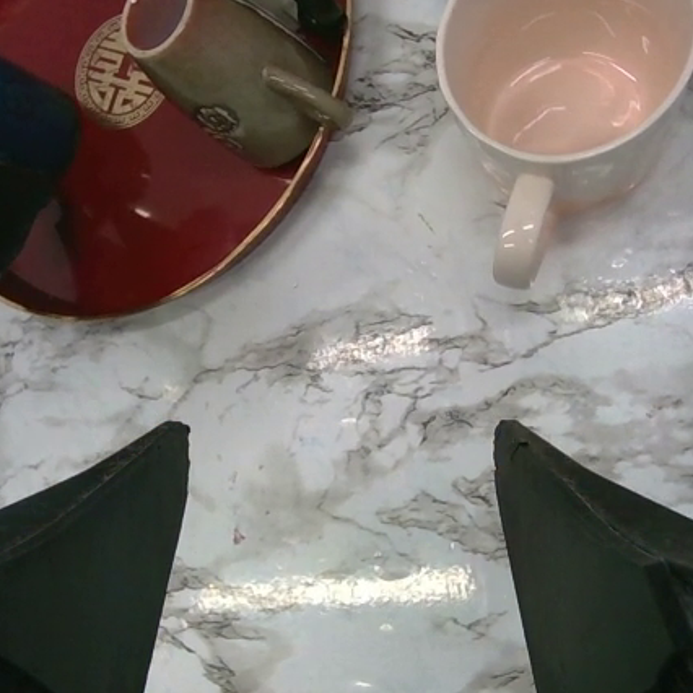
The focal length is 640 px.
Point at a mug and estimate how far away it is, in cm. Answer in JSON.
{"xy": [228, 64], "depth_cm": 26.8}
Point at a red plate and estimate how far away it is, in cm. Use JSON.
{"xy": [168, 209], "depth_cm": 36.0}
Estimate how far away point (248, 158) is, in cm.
32.8
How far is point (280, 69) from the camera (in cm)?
27.9
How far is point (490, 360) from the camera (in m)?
0.304
